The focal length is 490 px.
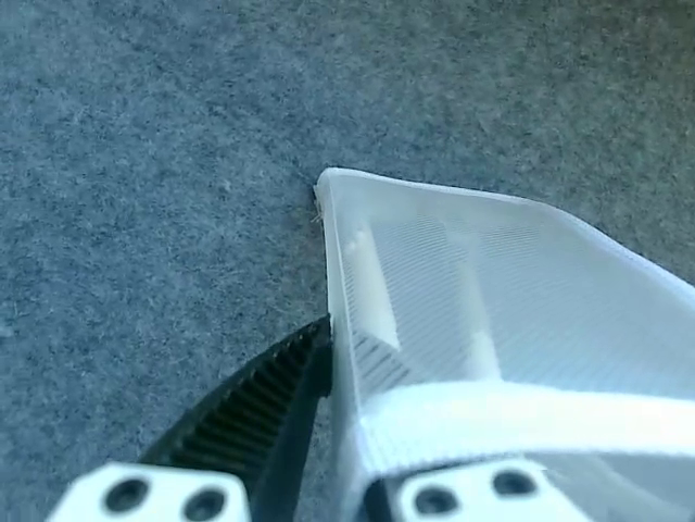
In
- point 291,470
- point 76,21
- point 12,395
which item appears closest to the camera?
point 291,470

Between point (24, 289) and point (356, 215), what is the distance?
0.168 meters

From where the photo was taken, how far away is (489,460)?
0.270 ft

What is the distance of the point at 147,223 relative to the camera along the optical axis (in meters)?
0.255

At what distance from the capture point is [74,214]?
25.2 centimetres

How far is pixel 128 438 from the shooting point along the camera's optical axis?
235 mm

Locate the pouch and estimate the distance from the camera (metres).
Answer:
(489, 294), 0.219 metres

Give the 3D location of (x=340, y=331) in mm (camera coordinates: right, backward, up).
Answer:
(-2, -138, -20)

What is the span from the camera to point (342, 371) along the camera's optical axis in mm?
118

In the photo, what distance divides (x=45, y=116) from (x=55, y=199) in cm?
4.7

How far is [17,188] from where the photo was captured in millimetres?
252

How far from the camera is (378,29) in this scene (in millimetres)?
292

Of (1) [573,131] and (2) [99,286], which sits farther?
(1) [573,131]

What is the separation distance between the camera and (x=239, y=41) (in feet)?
0.921

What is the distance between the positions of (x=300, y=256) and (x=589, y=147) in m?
0.183

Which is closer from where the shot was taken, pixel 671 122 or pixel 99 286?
pixel 99 286

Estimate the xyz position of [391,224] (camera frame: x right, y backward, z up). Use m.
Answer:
(0.021, -0.239, 0.017)

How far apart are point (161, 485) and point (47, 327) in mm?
204
